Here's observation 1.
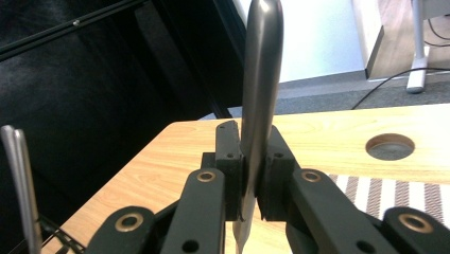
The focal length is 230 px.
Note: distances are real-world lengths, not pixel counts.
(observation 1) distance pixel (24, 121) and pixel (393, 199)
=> 50.5 inches
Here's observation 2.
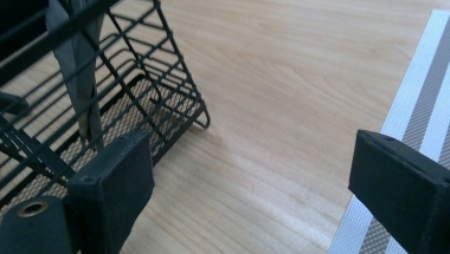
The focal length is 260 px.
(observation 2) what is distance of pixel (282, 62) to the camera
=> 9.8 inches
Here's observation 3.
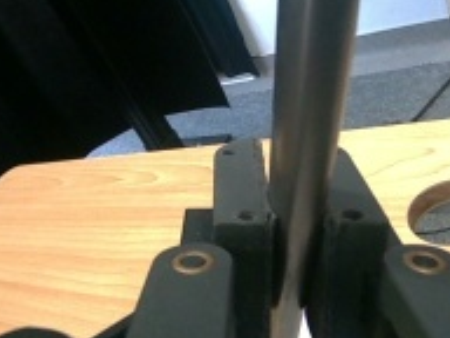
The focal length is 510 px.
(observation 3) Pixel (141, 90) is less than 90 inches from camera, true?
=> Yes
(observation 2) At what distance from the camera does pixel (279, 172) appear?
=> 7.1 inches
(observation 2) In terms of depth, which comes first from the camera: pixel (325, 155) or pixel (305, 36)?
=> Pixel (325, 155)
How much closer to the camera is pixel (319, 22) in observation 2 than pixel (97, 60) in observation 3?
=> 49.6 inches
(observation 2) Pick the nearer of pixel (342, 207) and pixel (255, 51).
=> Pixel (342, 207)
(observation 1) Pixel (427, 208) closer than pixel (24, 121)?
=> Yes
